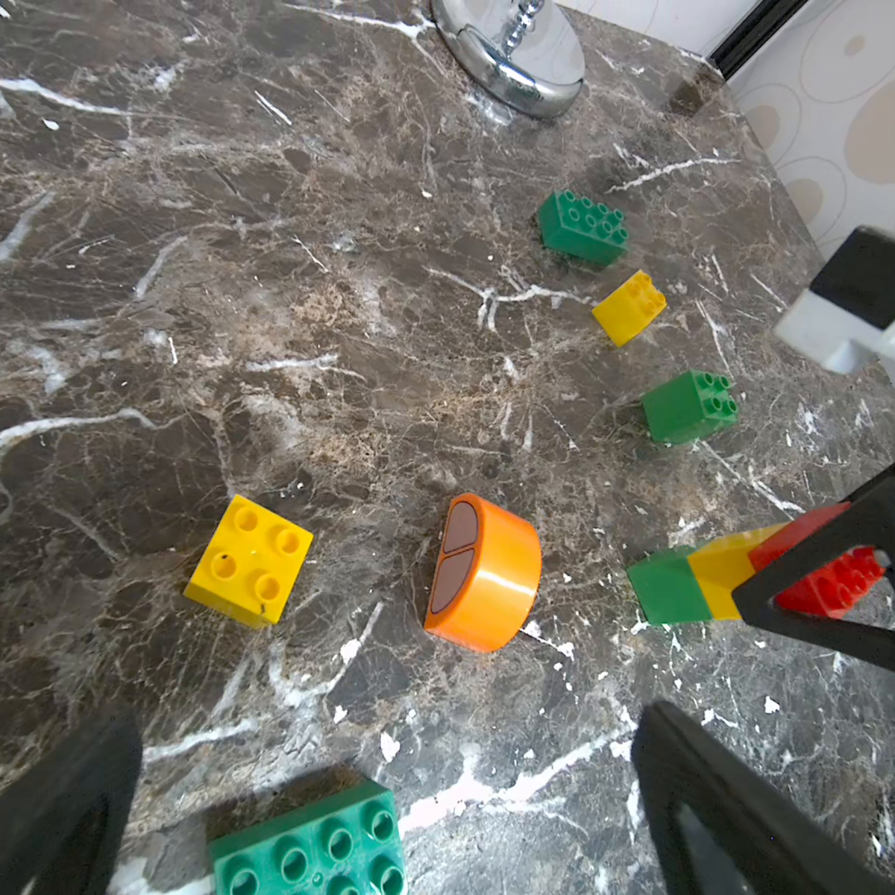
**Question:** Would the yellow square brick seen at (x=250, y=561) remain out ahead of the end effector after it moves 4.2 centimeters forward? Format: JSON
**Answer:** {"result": true}

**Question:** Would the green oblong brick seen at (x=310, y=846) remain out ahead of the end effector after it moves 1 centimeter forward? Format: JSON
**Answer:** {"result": true}

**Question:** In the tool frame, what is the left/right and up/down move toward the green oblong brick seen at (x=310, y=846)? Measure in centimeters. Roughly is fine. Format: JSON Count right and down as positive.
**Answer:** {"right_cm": -2, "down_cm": 10}

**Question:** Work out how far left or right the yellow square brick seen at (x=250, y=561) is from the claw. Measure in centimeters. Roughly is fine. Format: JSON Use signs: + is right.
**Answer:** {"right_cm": -4}

